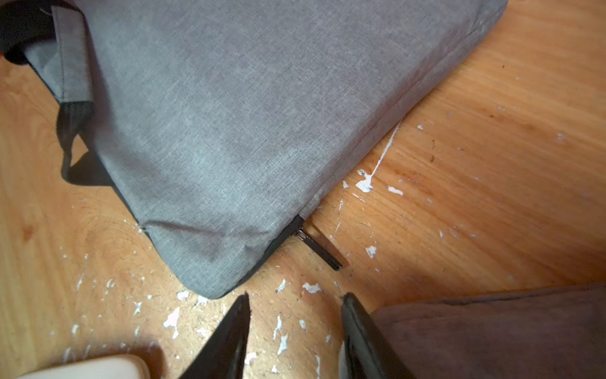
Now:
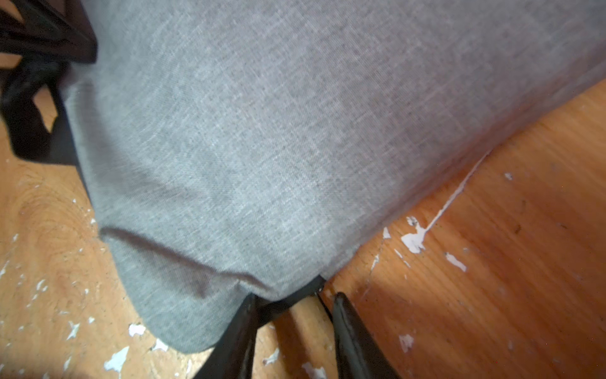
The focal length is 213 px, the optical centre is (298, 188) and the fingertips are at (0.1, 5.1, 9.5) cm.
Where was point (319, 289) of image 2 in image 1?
[302, 227]
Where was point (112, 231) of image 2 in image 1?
[151, 222]
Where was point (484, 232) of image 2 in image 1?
[411, 167]
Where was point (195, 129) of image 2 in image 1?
[205, 143]
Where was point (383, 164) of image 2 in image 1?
[326, 135]
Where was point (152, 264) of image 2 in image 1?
[181, 237]
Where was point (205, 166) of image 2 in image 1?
[212, 165]
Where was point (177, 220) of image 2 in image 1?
[195, 207]
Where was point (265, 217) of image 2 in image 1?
[259, 185]
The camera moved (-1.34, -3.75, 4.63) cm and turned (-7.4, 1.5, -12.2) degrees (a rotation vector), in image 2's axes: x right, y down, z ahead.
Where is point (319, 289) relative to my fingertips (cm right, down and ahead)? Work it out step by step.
Same point in image 1: (302, 227)
Lens distortion: small
Corrected for the turn = (302, 227) rotated by (7.4, -1.5, 12.2) degrees = (291, 199)
Shift in y = 199 − 289 = -90 px
Pixels from centre = 199 − 188 = 11 px
Depth = (focal length × move down − pixels from centre × move ahead) ÷ shift = (213 × (-3.75) − 11 × 4.63) ÷ (-90) = (-798.75 − 50.93) ÷ (-90) = -849.68 ÷ (-90) = 9.4 cm
Right of the camera ≈ 0.9 cm
Down from the camera ≈ 4.2 cm
Offset = (right, down, depth) − fingertips = (0.9, 4.2, 9.4) − (0.1, 5.1, 9.5) = (0.8, -0.9, -0.1) cm
Between the fingers? yes
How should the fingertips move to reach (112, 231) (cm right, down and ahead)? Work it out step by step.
Same point in image 1: (151, 222)
Lens distortion: small
Corrected for the turn = (151, 222) rotated by (7.4, -1.5, 12.2) degrees = (142, 162)
Shift in y = 162 − 231 = -69 px
Pixels from centre = 162 − 188 = -26 px
Depth = (focal length × move down − pixels from centre × move ahead) ÷ shift = (213 × (-3.75) − (-26) × 4.63) ÷ (-69) = (-798.75 − (-120.38)) ÷ (-69) = -678.37 ÷ (-69) = 9.8 cm
Right of the camera = (x − centre x) × depth ÷ focal length = (112 − 298) × 9.8 ÷ 213 = -8.6 cm
Down from the camera = (y − centre y) × depth ÷ focal length = (231 − 188) × 9.8 ÷ 213 = 2.0 cm
Offset = (right, down, depth) − fingertips = (-8.6, 2.0, 9.8) − (0.1, 5.1, 9.5) = (-8.7, -3.1, 0.3) cm
Between the fingers? no
